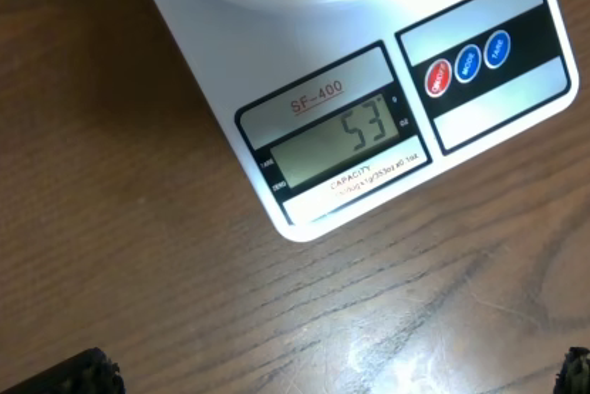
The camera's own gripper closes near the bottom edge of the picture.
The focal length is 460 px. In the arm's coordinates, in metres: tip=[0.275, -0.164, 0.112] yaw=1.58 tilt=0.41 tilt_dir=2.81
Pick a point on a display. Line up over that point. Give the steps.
Display: at (347, 137)
Where the gripper would land: (303, 275)
Error right in the picture ~ 0.016 m
Error up in the picture ~ 0.062 m
Picture right, in the arm's axes = (cos(yaw), sin(yaw)) = (cos(1.58), sin(1.58)) = (-0.009, 1.000)
Picture up, in the arm's axes = (-sin(yaw), cos(yaw)) = (-1.000, -0.009)
Move = error right * picture right + error up * picture up = 0.016 * (-0.009, 1.000) + 0.062 * (-1.000, -0.009) = (-0.062, 0.015) m
New position = tip + move = (0.275, -0.164) + (-0.062, 0.015) = (0.213, -0.149) m
Distance to move = sqrt((-0.062)**2 + 0.015**2) = 0.064 m
Lined up already (within 0.02 m)? 0.064 >= 0.02, so no
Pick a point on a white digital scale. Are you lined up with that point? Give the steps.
White digital scale: at (376, 68)
Where the gripper would land: (303, 275)
Error right in the picture ~ 0.027 m
Error up in the picture ~ 0.089 m
Picture right, in the arm's axes = (cos(yaw), sin(yaw)) = (cos(1.58), sin(1.58)) = (-0.009, 1.000)
Picture up, in the arm's axes = (-sin(yaw), cos(yaw)) = (-1.000, -0.009)
Move = error right * picture right + error up * picture up = 0.027 * (-0.009, 1.000) + 0.089 * (-1.000, -0.009) = (-0.089, 0.026) m
New position = tip + move = (0.275, -0.164) + (-0.089, 0.026) = (0.186, -0.138) m
Distance to move = sqrt((-0.089)**2 + 0.026**2) = 0.093 m
Lined up (within 0.02 m)? 0.093 >= 0.02, so no
